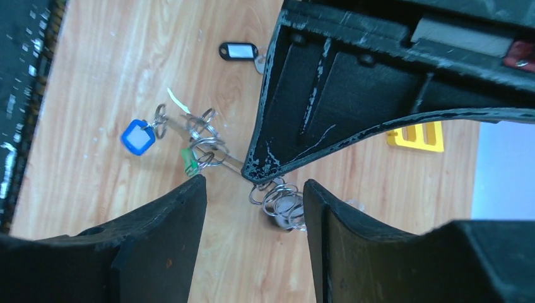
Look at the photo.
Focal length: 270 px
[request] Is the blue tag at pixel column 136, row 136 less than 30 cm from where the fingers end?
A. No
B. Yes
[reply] B
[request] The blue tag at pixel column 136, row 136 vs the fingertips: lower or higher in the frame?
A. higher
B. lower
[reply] A
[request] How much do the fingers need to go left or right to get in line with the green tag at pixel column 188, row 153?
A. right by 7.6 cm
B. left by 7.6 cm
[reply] B
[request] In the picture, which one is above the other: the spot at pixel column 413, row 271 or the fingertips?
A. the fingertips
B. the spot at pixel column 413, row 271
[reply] A
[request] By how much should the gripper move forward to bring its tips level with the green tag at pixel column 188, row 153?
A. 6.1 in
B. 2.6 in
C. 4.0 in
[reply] C
